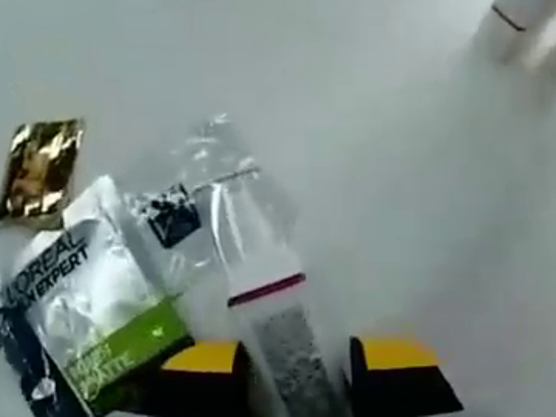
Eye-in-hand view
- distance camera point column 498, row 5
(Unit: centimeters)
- 12.2 centimetres.
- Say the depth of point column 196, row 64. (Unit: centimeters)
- 16.1 centimetres.
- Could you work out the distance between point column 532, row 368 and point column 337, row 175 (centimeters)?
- 15.1 centimetres.
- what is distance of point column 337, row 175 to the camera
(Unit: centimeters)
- 14.6 centimetres.
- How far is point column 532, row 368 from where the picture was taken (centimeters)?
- 12.0 centimetres.
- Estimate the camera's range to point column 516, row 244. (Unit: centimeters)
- 13.6 centimetres.
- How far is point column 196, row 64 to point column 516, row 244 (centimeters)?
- 19.5 centimetres.
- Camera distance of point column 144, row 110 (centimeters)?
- 15.6 centimetres.
